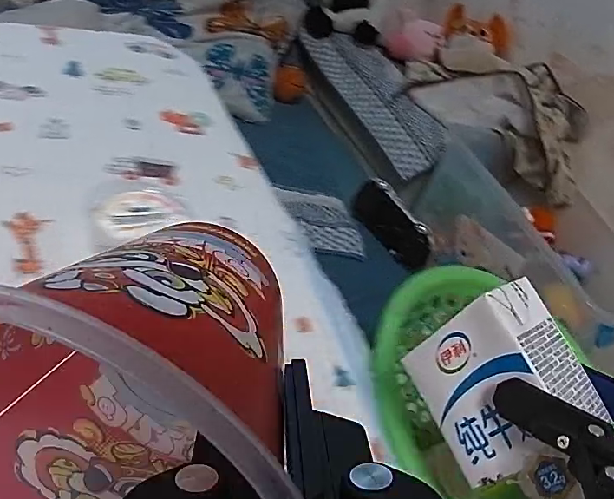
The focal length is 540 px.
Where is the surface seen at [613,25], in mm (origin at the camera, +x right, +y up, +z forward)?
(626, 443, 881)

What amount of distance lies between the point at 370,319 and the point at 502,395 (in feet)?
2.047

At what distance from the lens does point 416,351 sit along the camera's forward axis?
9.91 inches

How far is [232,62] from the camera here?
3.574ft

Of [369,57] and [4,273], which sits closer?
[4,273]

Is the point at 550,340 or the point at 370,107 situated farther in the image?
the point at 370,107

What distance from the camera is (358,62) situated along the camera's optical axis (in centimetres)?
120.2

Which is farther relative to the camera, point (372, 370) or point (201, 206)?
point (201, 206)

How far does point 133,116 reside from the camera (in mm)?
422

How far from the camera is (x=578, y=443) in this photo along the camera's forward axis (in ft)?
0.561

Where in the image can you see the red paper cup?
[99, 397]

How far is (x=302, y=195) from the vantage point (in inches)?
39.11

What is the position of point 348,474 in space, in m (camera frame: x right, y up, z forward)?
(0.007, -0.036, 0.080)

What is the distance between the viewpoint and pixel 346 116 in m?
1.197

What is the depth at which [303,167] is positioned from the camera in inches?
42.36

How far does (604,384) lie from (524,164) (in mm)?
872

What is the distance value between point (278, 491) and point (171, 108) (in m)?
0.431

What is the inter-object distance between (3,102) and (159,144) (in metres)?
0.133
